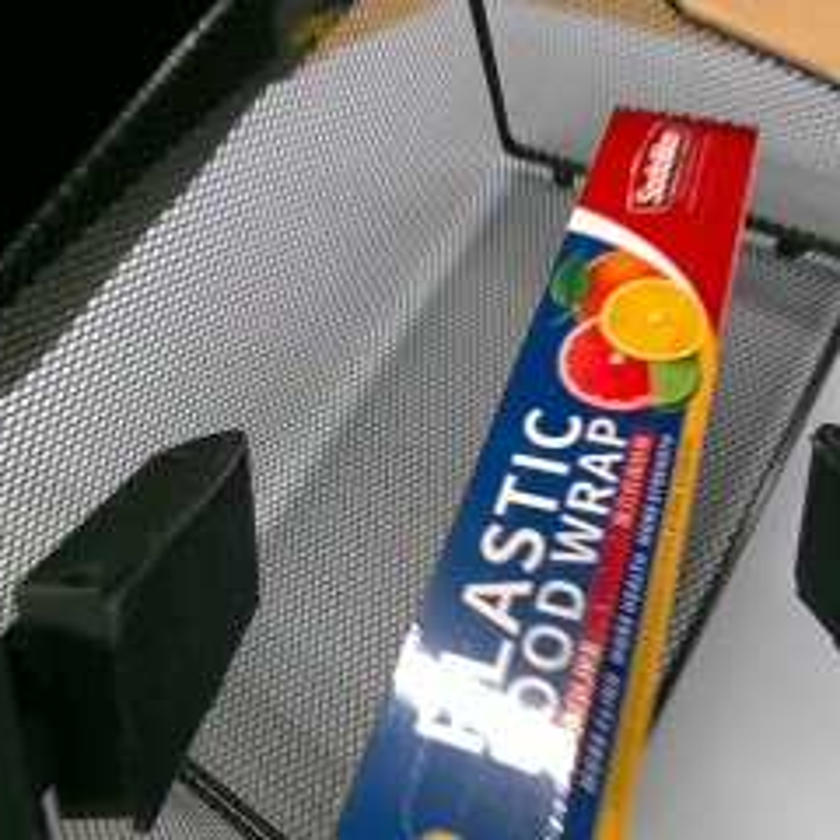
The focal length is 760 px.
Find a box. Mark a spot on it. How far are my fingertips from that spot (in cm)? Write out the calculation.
Where the fingertips would meet: at (523, 478), depth: about 11.2 cm
Box: at (512, 719), depth: about 14.9 cm
Ahead = object depth - fingertip depth = 14.9 - 11.2 = 3.7 cm
Right of the fingertips: about 0.1 cm
Down from the fingertips: about 5.0 cm
Total distance = sqrt(ahead^2 + right^2 + down^2) = sqrt(3.7^2 + 0.1^2 + 5.0^2) = 6.2 cm
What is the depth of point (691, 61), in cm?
26.1
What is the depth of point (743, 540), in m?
0.22
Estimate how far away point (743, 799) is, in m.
0.23
